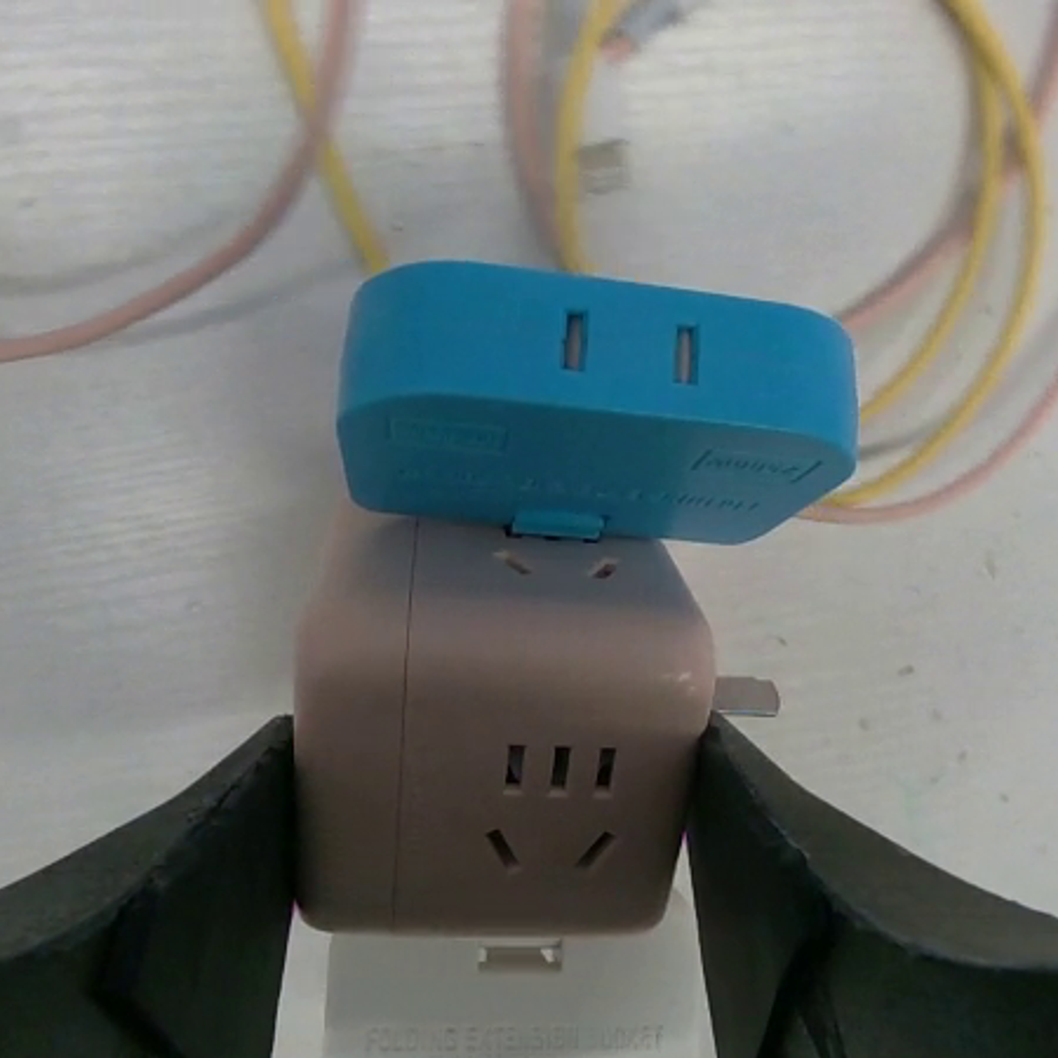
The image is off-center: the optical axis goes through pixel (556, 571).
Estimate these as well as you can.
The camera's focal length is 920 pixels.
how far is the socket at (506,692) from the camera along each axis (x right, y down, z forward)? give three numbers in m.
[-0.007, 0.016, 0.121]
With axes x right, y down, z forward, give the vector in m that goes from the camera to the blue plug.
[-0.003, -0.019, 0.100]
